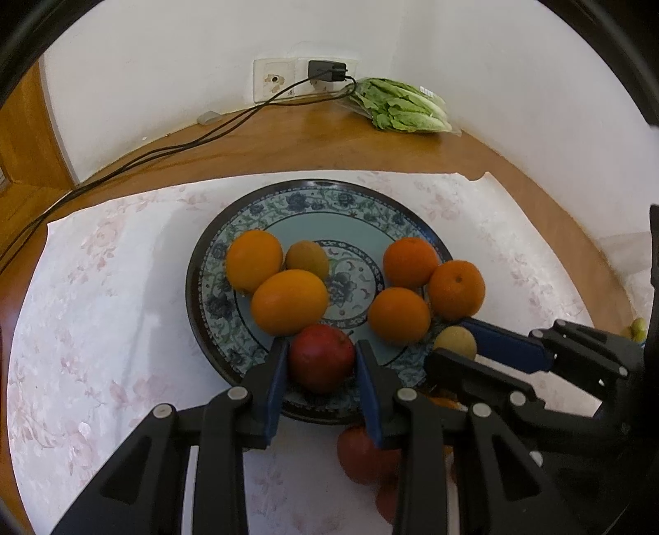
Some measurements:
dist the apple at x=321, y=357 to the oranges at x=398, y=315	2 in
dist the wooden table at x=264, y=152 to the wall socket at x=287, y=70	10 in
